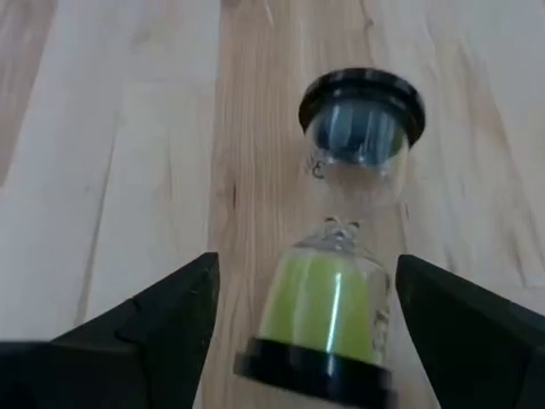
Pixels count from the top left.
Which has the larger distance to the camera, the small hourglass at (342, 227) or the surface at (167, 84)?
The surface at (167, 84).
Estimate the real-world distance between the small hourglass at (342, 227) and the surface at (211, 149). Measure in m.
0.069 m.
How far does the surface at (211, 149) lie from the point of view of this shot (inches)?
6.3 in.
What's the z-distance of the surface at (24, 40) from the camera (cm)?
18.7 cm.
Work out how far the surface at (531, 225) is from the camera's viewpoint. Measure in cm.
14.7 cm.
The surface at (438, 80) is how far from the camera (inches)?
7.0 in.
